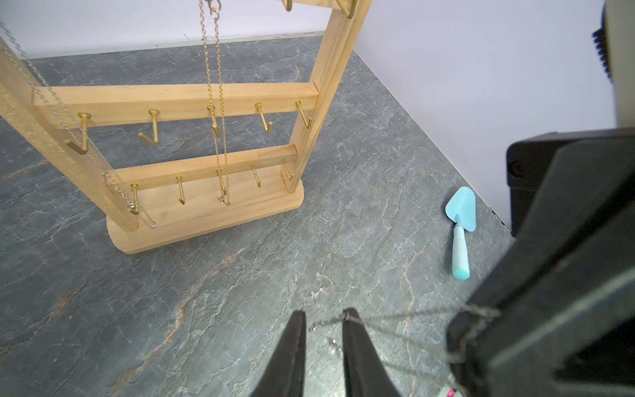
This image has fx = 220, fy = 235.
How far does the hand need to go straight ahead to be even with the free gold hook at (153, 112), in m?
0.115 meters in the pointing direction.
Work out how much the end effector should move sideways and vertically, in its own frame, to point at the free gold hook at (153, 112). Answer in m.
Move 0.127 meters left and 0.065 meters up.
